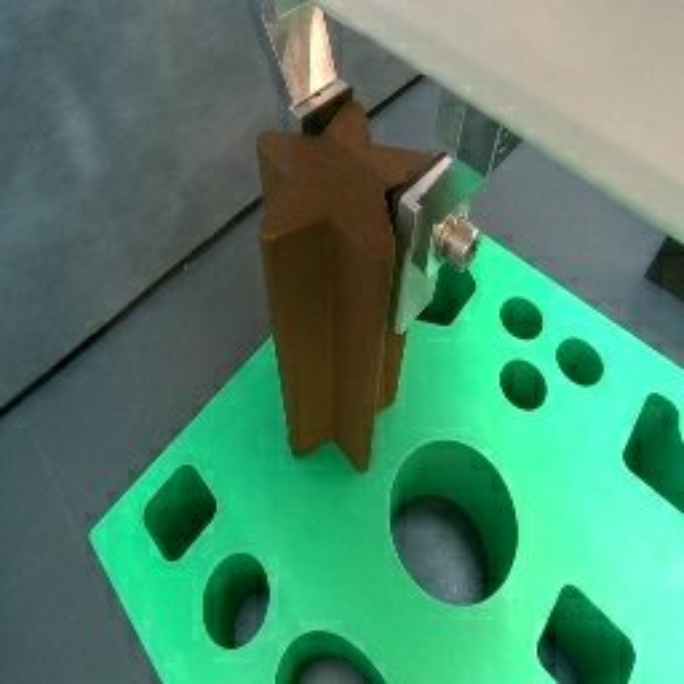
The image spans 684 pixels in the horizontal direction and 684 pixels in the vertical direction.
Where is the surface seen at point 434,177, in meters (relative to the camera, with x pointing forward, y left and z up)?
(0.116, -0.028, 0.035)

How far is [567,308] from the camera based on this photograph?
21.9 cm

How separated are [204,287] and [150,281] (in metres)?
0.039

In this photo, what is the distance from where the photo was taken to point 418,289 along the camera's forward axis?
134mm

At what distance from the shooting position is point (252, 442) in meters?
0.194

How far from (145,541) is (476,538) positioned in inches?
6.13

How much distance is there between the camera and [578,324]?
0.704 ft

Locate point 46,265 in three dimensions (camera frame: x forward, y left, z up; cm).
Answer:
(27.1, 18.8, 3.9)

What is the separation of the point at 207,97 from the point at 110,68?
0.066 m

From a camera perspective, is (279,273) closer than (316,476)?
Yes

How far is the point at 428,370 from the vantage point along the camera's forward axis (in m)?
0.207

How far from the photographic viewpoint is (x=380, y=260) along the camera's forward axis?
0.109 metres

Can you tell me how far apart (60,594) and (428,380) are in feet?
0.672

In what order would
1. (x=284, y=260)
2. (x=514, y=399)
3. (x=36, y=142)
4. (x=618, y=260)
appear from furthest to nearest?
(x=618, y=260) → (x=36, y=142) → (x=514, y=399) → (x=284, y=260)

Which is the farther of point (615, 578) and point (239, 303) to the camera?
point (239, 303)

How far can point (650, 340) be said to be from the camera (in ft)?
0.871

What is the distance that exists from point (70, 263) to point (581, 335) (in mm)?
312

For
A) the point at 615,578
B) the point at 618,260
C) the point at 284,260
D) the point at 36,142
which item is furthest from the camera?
the point at 618,260

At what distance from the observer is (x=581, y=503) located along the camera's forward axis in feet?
0.569

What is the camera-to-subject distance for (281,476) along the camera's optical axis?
18.6cm

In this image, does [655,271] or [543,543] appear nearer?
[543,543]

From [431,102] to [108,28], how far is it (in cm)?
27.8

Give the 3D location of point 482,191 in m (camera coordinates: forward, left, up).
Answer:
(0.341, -0.121, 0.095)
